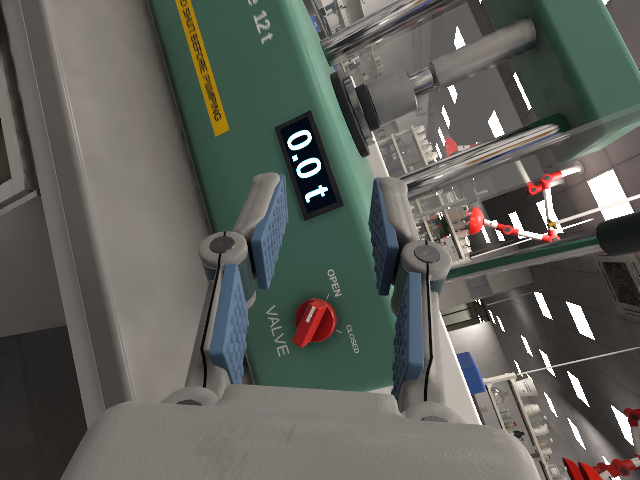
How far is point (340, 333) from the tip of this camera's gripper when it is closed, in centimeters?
12.6

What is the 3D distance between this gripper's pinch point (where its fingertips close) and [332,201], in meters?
0.108

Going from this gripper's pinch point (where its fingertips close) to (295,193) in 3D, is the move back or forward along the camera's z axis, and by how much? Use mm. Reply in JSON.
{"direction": "forward", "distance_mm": 117}

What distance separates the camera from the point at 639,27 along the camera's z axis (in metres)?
2.521

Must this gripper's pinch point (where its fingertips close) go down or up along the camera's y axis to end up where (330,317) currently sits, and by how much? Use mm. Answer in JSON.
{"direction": "down", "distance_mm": 62}

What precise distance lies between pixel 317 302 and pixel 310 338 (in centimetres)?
2.6

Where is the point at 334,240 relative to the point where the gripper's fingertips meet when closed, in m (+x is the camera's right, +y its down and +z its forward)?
(0.008, 0.009, 0.106)

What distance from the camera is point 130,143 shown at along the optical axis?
228mm

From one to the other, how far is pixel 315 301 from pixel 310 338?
0.026 meters

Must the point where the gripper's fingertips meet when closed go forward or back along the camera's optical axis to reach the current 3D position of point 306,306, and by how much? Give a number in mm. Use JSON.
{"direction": "forward", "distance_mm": 101}

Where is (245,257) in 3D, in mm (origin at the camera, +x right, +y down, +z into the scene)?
(-23, 5, 104)

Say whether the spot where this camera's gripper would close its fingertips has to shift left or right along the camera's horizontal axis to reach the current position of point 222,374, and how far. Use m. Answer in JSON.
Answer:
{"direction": "left", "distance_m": 0.026}

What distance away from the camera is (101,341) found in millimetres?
172

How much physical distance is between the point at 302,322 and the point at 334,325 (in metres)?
0.026

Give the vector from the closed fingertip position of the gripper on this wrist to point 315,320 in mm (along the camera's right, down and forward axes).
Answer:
(-6, 61, 82)

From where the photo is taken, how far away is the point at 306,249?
0.248 m

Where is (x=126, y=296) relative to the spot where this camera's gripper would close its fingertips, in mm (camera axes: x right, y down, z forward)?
(-109, 40, 47)

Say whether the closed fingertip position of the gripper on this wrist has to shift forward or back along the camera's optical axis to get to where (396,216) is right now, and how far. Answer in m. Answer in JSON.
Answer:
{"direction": "back", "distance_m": 0.020}

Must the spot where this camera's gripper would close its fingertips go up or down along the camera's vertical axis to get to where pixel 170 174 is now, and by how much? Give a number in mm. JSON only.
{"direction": "up", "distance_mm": 42}

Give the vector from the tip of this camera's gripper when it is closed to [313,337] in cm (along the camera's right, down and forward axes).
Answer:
(-0.8, 7.7, 9.8)
